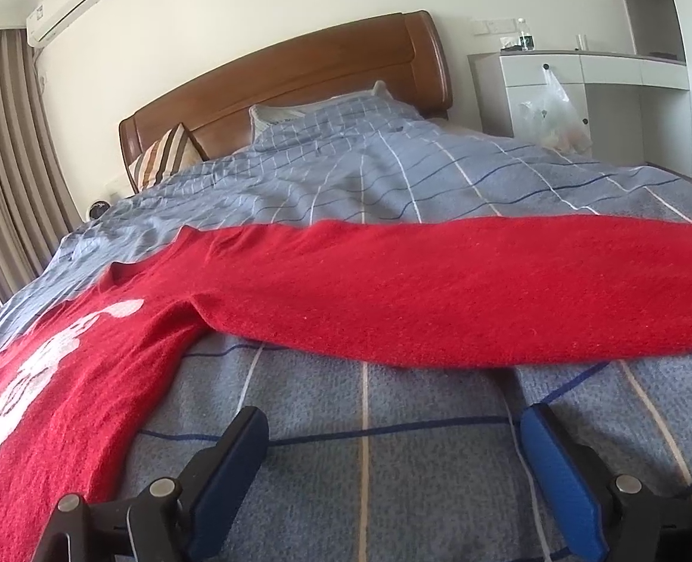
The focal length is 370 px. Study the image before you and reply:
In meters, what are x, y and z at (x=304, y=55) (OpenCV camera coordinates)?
(-0.236, -1.117, 1.565)

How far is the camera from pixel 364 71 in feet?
5.154

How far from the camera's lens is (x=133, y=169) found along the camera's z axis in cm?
170.5

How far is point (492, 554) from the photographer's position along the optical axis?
59mm

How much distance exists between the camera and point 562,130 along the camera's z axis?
1.293 meters

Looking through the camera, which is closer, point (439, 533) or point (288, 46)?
point (439, 533)

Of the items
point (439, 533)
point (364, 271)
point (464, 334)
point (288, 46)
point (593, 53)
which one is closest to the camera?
point (439, 533)

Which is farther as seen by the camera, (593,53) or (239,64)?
(239,64)

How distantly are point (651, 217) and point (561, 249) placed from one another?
69mm

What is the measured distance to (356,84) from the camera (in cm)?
159.2

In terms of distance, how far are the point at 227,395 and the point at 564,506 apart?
0.123m

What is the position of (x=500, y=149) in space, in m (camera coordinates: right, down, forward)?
(0.142, -0.127, 0.307)

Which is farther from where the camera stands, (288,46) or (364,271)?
(288,46)

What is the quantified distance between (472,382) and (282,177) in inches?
25.04

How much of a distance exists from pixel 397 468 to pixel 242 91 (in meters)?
1.934

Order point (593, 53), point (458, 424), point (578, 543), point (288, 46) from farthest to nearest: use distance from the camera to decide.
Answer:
point (288, 46) → point (593, 53) → point (458, 424) → point (578, 543)

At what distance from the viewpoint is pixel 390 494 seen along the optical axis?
8.2 centimetres

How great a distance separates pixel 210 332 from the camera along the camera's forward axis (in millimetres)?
191

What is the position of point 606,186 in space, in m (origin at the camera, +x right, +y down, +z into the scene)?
(0.169, -0.067, 0.192)

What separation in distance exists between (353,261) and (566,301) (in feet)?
0.364

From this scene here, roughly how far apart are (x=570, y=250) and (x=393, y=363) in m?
0.092

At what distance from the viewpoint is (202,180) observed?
1.221 metres

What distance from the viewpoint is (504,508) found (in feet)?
0.226
